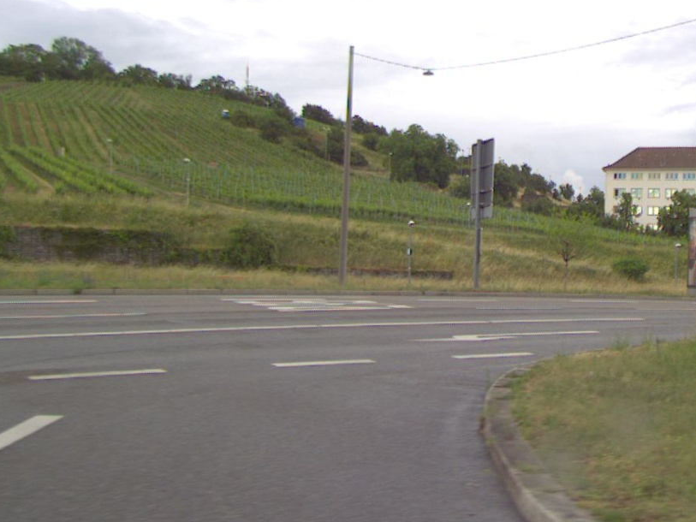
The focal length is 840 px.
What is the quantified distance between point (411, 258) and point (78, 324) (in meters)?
46.4

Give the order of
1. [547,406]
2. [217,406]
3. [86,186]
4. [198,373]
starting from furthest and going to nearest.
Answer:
[86,186] → [198,373] → [217,406] → [547,406]

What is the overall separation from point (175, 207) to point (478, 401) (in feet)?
179

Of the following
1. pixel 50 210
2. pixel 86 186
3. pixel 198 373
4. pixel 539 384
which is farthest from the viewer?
pixel 86 186

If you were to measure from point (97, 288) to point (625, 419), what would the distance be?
18836 mm

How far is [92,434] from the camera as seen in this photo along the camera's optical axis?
7.05 meters

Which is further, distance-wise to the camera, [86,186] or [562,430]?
[86,186]

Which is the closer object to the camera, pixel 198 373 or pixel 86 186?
pixel 198 373

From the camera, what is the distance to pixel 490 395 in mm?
8544

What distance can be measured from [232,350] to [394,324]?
4.79 metres

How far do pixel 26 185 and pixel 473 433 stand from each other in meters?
71.9

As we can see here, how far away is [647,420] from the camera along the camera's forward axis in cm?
689

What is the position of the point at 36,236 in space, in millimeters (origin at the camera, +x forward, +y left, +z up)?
(55690, 18804, 1358)

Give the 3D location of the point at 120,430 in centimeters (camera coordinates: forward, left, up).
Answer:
(724, 182, -134)

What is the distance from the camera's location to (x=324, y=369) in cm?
1080

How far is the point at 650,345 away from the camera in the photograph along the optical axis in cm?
1192

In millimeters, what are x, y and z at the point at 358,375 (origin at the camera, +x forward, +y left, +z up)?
(10588, -149, -1377)

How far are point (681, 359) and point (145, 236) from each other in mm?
49432

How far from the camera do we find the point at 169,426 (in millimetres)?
7268

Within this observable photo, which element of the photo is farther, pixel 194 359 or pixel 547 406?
pixel 194 359

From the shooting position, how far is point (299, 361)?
38.0 feet

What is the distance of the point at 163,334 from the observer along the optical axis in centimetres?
1406

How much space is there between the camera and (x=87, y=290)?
22.3 m
